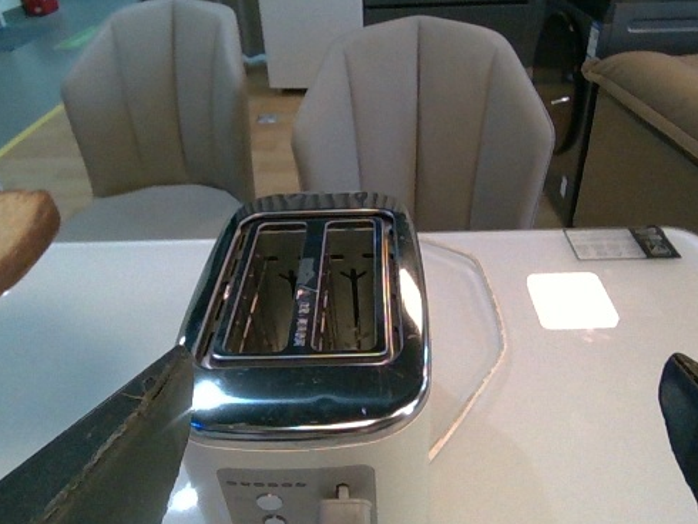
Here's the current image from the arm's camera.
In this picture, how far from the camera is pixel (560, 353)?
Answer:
58.4 centimetres
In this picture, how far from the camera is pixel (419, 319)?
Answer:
35.1 centimetres
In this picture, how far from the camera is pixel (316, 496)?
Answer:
31.6 centimetres
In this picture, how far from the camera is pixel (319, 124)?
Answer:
105.7 centimetres
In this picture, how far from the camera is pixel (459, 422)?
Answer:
51.5 centimetres
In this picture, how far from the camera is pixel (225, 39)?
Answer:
133.8 centimetres
